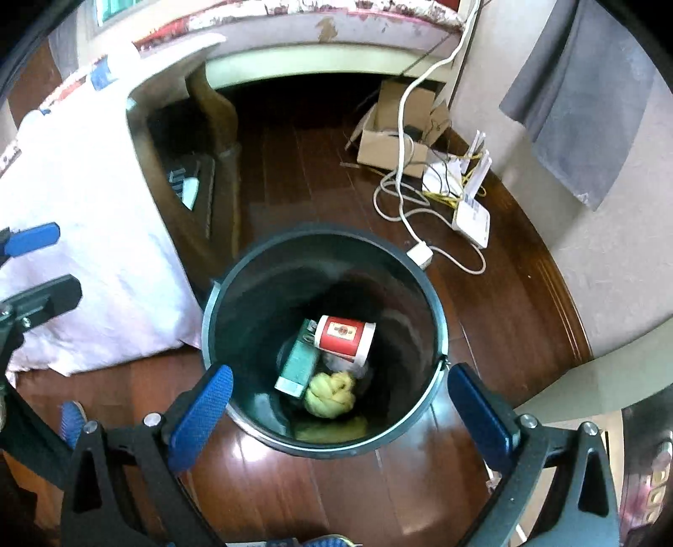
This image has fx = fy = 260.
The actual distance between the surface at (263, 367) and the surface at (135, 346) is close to 0.256 metres.
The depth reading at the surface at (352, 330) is 0.377 metres.
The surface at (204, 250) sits 0.336 metres from the camera.
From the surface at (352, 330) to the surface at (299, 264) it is 0.126 metres.
